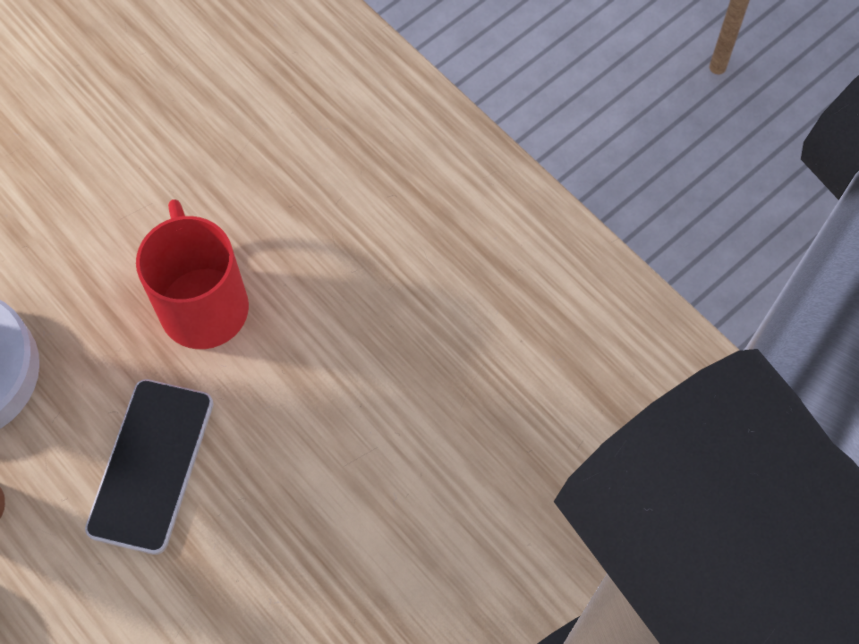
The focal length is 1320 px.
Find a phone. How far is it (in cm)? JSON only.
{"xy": [149, 467], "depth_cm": 108.8}
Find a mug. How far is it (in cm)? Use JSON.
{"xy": [192, 272], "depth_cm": 116.6}
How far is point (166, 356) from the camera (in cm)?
113.7
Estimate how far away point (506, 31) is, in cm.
219.0
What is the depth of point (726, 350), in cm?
113.6
